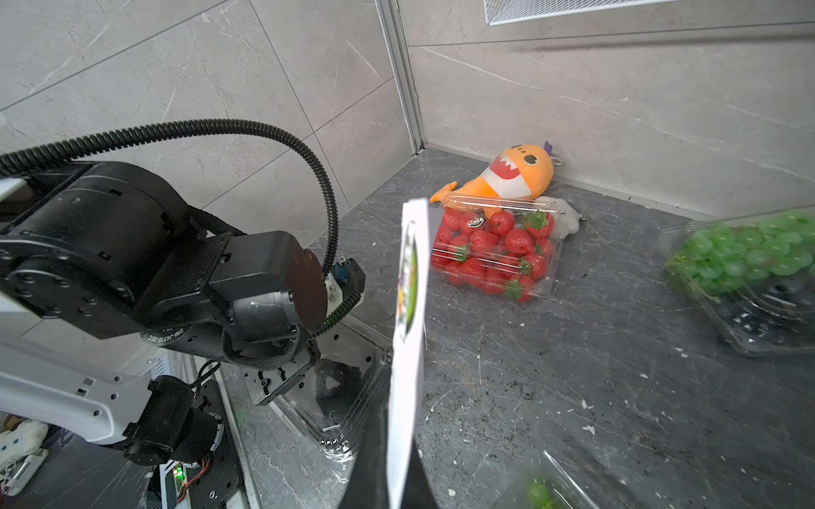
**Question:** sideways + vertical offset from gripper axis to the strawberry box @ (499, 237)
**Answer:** Move the gripper 168 millimetres right and 93 millimetres down.

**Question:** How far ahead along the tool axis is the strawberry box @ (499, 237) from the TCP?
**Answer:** 361 millimetres or so.

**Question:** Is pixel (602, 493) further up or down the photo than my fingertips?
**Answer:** In the photo, pixel (602, 493) appears further down.

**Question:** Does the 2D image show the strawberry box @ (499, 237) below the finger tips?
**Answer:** No.

